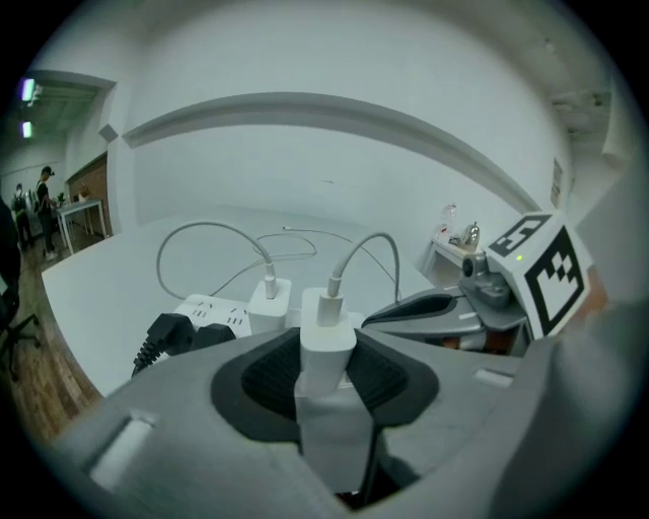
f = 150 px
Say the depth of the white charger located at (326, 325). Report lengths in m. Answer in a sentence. Seen from the camera, the white charger located at (326, 325) lies at a depth of 0.089 metres.
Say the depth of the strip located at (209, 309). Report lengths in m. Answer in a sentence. Seen from the camera, the strip located at (209, 309) lies at a depth of 0.139 metres.
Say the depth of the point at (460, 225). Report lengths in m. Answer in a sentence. Seen from the camera, the point at (460, 225) lies at a depth of 0.976 metres.
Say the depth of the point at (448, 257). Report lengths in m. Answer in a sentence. Seen from the camera, the point at (448, 257) lies at a depth of 0.859 metres.
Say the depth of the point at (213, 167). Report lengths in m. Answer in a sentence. Seen from the camera, the point at (213, 167) lies at a depth of 0.937 metres.
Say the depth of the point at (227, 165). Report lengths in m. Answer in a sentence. Seen from the camera, the point at (227, 165) lies at a depth of 0.932 metres.
